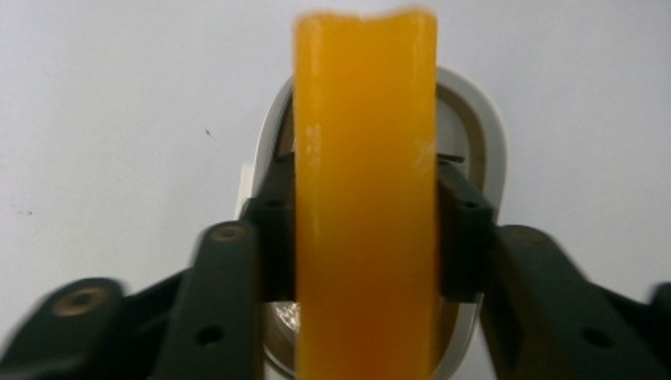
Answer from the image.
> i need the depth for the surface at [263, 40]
approx. 16.5cm
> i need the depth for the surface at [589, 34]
approx. 15.9cm
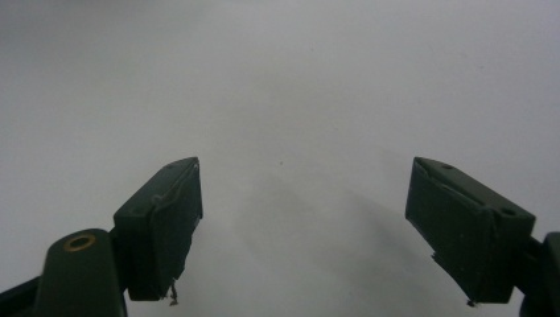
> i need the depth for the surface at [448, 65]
approx. 15.9cm
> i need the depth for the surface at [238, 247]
approx. 11.6cm
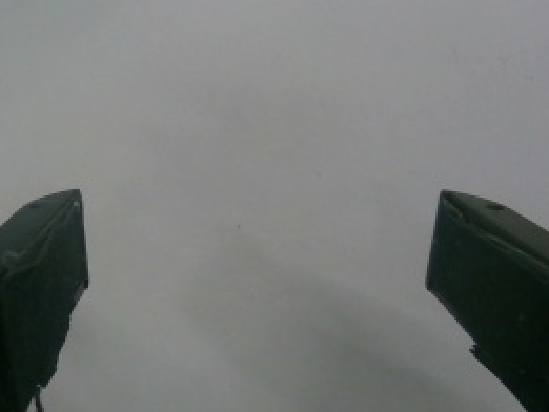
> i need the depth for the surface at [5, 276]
approx. 5.8cm
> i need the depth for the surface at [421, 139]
approx. 16.4cm
